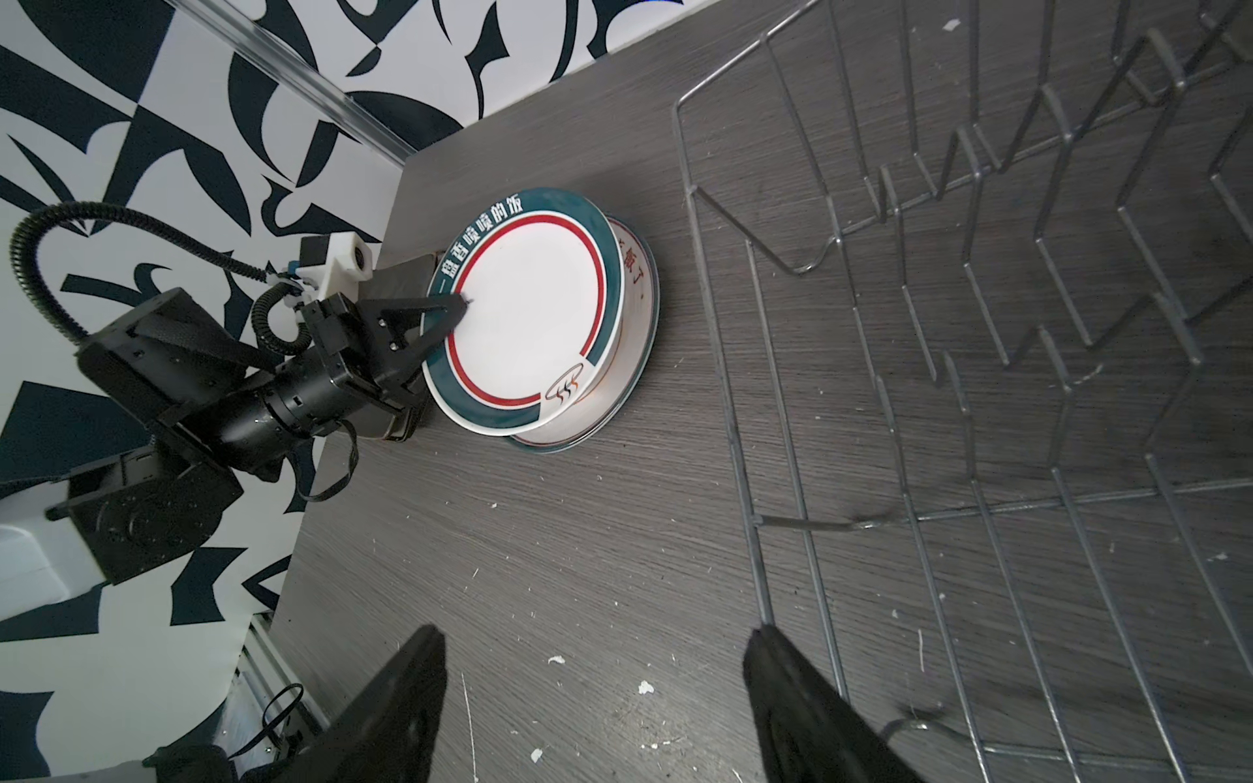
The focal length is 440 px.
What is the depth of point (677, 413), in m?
0.311
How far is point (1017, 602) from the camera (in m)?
0.183
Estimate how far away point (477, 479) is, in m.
0.425
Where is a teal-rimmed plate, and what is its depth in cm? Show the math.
Position in the image: (536, 305)
Opposite edges: (515, 433), (535, 188)
Apparent size = sqrt((535 - 515)^2 + (433 - 188)^2) = 246 px
Real size ≈ 18.0 cm
Distance = focal length * real size / apparent size = 440 * 18.0 / 246 = 32.2 cm
